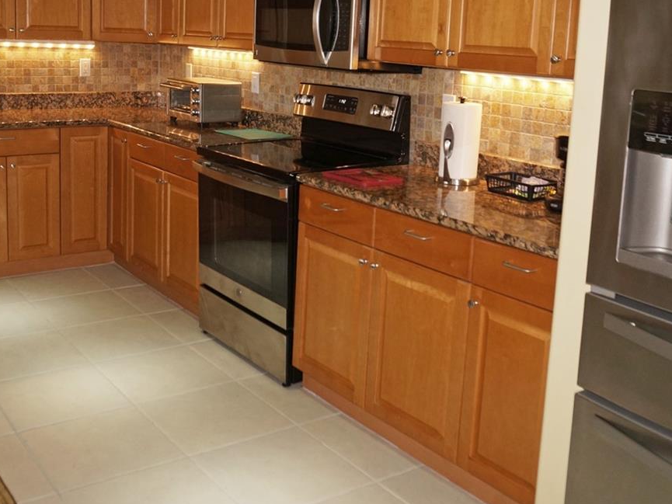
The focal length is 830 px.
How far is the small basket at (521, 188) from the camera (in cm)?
294.2
